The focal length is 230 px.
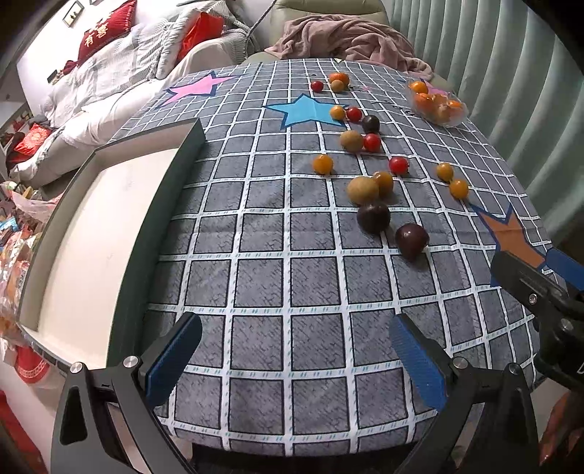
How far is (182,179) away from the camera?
204mm

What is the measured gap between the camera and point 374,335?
5.33 inches

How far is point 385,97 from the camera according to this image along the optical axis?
335 mm

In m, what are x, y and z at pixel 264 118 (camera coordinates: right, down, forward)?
(-0.043, -0.185, 0.277)

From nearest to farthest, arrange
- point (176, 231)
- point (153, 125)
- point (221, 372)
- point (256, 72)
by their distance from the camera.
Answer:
point (221, 372) < point (176, 231) < point (153, 125) < point (256, 72)

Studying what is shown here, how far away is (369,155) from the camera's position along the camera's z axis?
0.230 m

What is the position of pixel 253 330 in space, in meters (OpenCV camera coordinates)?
(-0.027, 0.053, 0.139)

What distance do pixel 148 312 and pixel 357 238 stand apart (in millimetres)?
176

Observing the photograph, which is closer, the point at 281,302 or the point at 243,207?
the point at 281,302

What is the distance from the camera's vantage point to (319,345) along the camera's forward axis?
134 millimetres

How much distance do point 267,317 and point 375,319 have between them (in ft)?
0.239

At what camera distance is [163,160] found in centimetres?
23.5

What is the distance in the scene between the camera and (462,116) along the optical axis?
0.837 feet

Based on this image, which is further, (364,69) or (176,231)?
(364,69)

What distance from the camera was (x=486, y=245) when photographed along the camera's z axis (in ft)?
0.552

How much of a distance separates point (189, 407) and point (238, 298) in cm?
8.6

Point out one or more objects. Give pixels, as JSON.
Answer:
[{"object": "clear bowl", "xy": [440, 107]}]

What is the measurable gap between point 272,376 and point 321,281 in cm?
7.3
